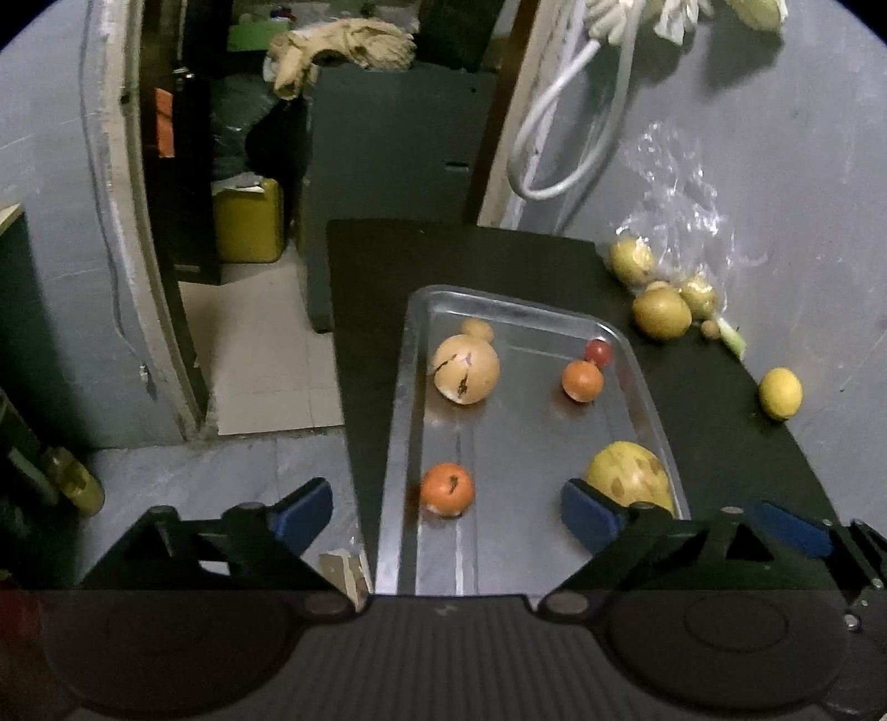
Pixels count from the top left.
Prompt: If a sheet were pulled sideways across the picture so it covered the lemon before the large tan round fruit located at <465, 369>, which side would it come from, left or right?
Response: right

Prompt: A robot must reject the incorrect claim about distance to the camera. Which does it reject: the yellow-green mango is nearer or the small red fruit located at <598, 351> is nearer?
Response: the small red fruit is nearer

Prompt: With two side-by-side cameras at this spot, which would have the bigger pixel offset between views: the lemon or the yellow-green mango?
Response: the yellow-green mango

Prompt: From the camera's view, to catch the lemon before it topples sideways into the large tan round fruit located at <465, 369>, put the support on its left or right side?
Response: left

